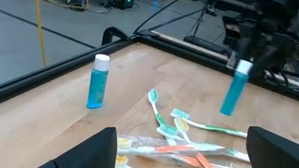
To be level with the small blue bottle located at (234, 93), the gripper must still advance 11.8 in.
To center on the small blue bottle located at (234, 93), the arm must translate right.
